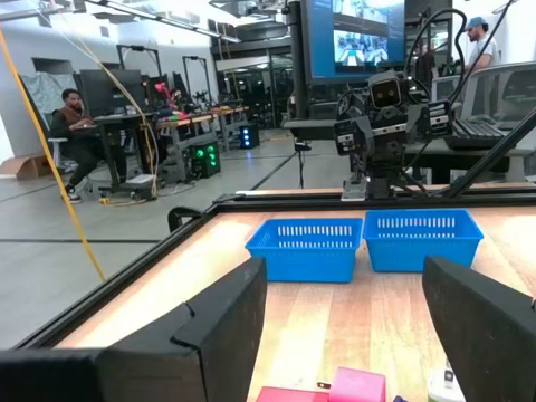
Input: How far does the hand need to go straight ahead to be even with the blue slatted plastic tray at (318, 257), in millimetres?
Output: 316 millimetres
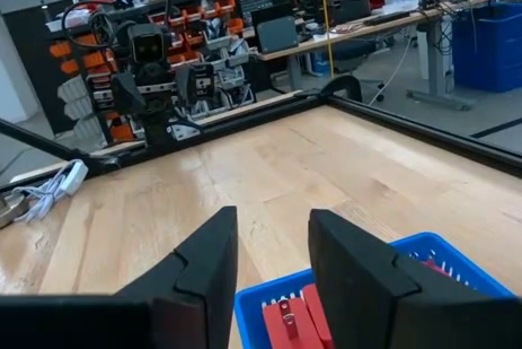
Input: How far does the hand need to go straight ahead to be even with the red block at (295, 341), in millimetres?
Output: 60 millimetres
